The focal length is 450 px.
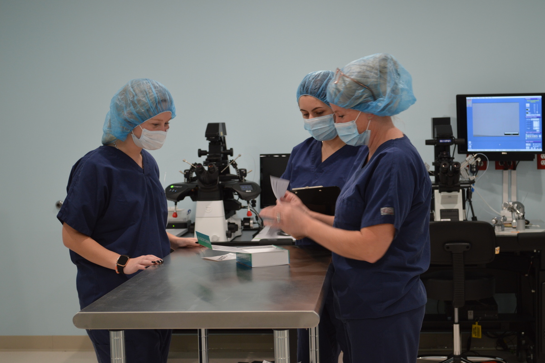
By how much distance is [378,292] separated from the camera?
1.30 metres

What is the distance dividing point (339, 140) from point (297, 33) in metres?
1.75

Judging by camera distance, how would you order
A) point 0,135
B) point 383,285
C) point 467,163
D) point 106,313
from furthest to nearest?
point 0,135, point 467,163, point 383,285, point 106,313

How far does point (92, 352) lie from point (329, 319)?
2508 millimetres

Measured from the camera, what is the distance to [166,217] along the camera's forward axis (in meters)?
1.88

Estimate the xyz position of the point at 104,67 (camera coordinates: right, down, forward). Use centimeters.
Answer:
(-130, -88, 347)

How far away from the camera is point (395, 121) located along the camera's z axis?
56.4 inches

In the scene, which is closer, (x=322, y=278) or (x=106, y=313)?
(x=106, y=313)

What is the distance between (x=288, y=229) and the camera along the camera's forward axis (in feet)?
4.69

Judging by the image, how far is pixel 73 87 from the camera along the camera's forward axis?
11.4 ft

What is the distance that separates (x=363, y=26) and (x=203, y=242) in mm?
2346

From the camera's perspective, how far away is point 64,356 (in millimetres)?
3408

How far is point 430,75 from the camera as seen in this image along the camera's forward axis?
129 inches

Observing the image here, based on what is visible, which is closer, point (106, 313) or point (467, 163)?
point (106, 313)

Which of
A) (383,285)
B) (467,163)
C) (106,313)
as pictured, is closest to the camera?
(106,313)

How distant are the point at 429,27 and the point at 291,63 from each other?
1.03 m

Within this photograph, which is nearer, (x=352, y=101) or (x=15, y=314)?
(x=352, y=101)

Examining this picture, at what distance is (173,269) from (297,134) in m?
2.07

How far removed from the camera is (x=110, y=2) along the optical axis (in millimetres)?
3430

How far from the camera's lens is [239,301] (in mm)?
1124

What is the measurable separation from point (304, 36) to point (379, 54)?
2126 mm

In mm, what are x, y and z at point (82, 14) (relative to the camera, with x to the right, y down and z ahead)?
(-1459, -1281, 3443)

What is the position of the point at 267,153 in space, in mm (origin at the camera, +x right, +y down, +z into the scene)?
(-36, -214, 3430)
